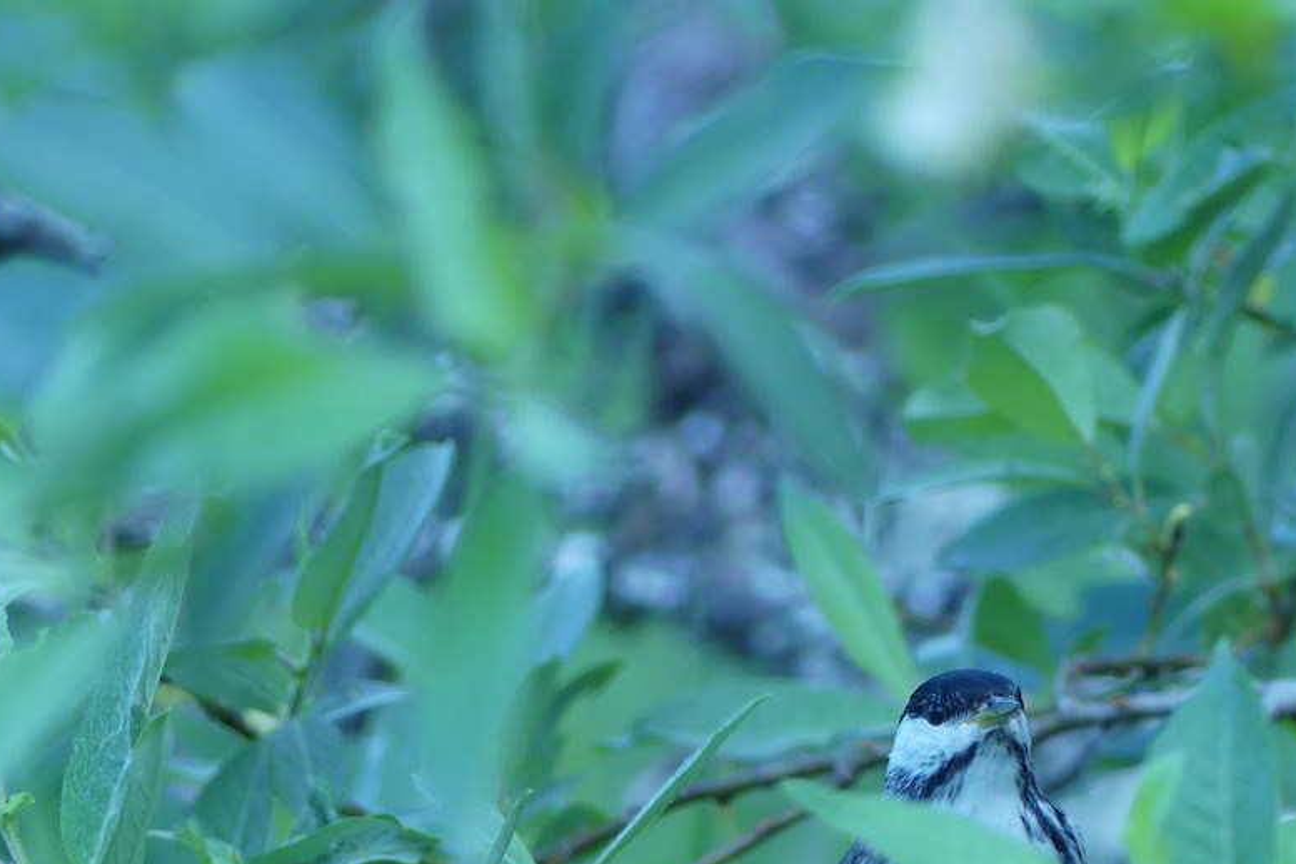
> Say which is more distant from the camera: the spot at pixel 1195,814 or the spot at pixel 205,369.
The spot at pixel 1195,814
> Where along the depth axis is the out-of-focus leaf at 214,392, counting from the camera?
29.4 cm
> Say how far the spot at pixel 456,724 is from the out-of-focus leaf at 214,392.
4.5 cm
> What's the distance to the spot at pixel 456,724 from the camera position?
30.1 cm
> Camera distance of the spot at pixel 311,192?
30.8 cm
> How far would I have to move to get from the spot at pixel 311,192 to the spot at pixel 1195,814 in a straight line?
13.4 cm
